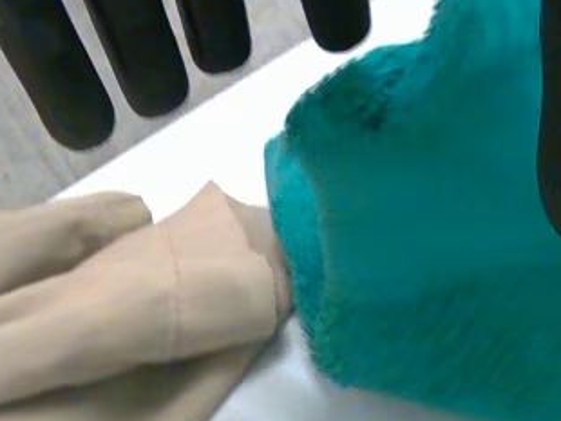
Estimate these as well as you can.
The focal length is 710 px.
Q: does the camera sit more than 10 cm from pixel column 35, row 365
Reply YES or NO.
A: YES.
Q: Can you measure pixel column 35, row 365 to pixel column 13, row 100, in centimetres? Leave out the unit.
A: 46.7
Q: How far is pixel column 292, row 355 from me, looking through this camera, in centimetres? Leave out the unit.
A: 24.8
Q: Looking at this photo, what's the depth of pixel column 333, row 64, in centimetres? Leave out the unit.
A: 61.2
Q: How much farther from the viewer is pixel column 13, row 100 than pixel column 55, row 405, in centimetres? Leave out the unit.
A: 42.1
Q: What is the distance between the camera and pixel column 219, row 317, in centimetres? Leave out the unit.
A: 24.3
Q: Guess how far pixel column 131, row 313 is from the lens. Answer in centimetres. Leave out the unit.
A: 23.9
